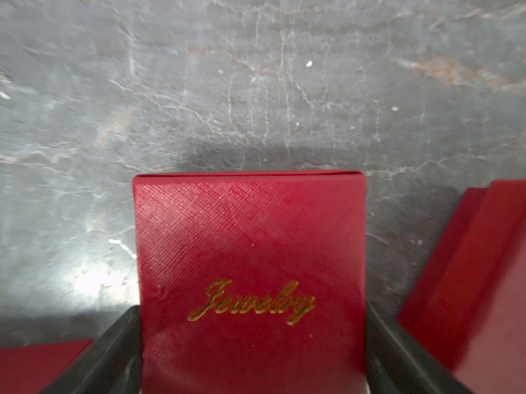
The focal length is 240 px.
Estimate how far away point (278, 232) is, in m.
0.085
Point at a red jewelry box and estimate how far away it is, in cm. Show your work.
Position in the image: (251, 243)
Opposite edges: (140, 283), (364, 282)
Span in the image = sqrt((364 - 140)^2 + (283 - 282)^2) = 224 px
Physical span ≈ 7.9 cm
Distance = focal length * physical span / span in the image = 240 * 7.9 / 224 = 8.5 cm
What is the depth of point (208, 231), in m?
0.084
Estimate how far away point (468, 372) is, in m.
0.080
